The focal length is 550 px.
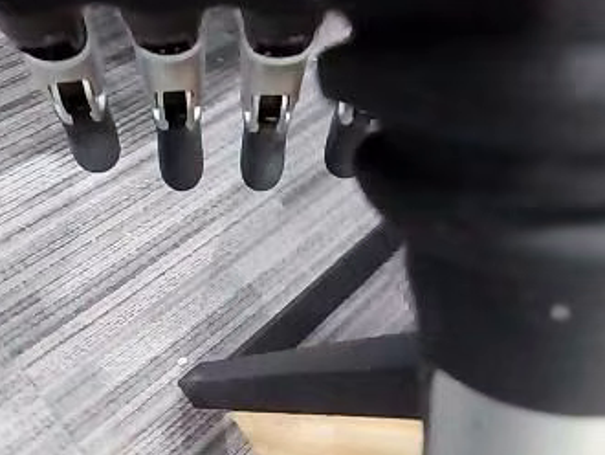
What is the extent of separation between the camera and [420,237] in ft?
0.239

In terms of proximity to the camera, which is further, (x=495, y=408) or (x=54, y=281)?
(x=54, y=281)

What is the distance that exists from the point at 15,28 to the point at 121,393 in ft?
1.980

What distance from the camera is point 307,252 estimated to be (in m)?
0.861

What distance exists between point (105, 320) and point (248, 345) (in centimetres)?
20.0

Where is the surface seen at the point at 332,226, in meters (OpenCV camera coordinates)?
(0.045, 0.001, 0.904)

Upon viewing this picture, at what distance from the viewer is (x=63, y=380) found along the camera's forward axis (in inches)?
23.95

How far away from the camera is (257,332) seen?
0.765 meters

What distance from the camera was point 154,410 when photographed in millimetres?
650

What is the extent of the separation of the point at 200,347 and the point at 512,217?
26.93 inches

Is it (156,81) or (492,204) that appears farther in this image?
(156,81)

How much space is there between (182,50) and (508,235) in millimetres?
109

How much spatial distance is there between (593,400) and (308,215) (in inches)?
31.98

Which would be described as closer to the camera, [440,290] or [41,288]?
[440,290]

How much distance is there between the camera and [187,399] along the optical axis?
67.7 cm

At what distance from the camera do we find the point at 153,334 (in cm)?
68.4

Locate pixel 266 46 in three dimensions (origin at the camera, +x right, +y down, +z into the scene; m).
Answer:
(-0.010, -0.046, 0.152)

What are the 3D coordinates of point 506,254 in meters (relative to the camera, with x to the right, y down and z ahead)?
(0.023, 0.003, 0.067)

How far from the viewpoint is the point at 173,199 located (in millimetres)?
774

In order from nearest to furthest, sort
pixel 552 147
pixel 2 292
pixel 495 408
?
pixel 552 147, pixel 495 408, pixel 2 292

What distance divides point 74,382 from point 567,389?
0.640 m

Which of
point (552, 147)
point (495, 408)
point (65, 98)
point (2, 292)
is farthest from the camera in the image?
point (2, 292)

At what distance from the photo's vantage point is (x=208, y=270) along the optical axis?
760 mm
